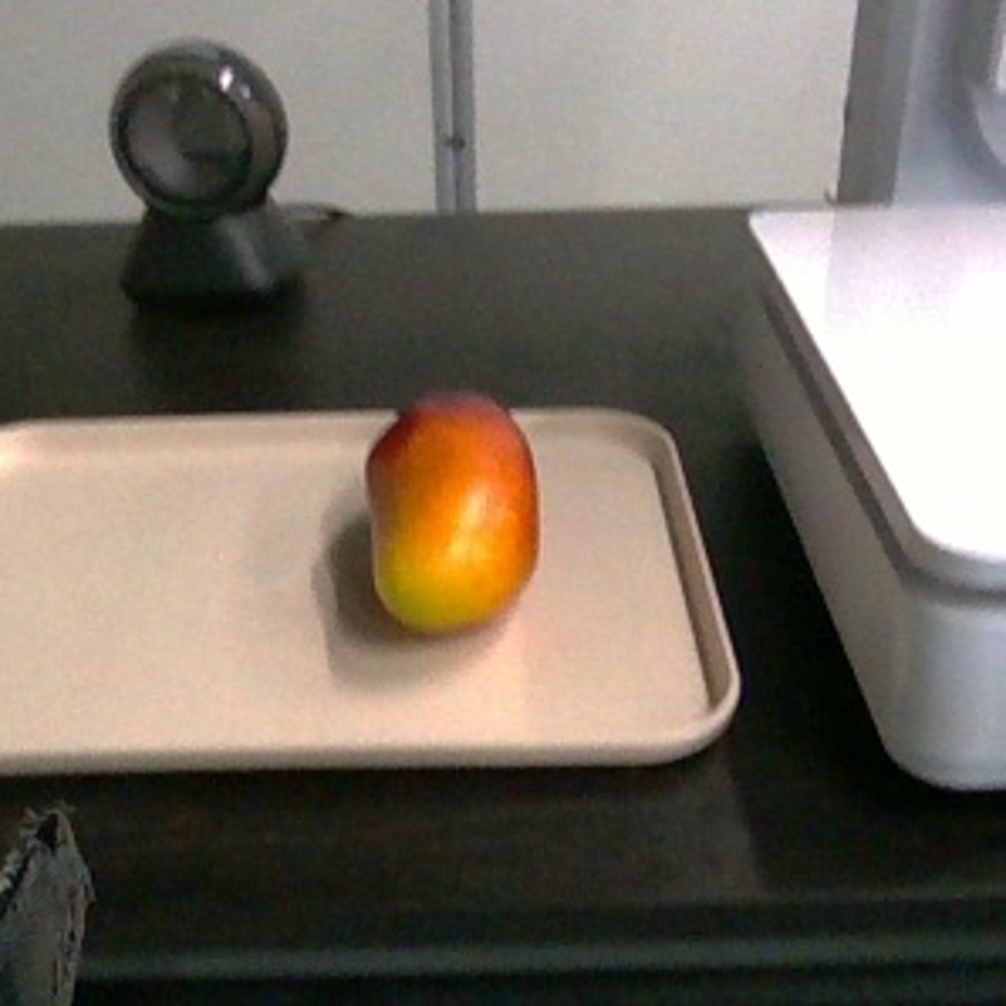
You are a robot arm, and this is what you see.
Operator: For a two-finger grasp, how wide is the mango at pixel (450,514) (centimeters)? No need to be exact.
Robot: roughly 6 cm
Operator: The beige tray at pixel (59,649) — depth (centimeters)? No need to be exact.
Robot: roughly 47 cm
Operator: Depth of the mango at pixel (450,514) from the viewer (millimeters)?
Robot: roughly 443 mm
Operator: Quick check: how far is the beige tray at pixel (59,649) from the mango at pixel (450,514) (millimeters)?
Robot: roughly 145 mm
